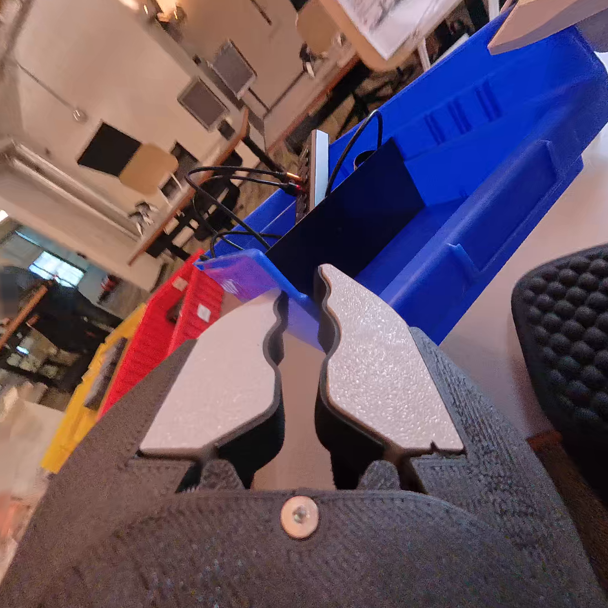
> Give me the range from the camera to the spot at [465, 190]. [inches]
10.1 in.
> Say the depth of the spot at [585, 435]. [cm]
23.7 cm.
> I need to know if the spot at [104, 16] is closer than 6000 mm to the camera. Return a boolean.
True
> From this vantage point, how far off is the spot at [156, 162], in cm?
198.6 cm.
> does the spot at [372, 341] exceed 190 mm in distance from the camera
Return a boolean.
False
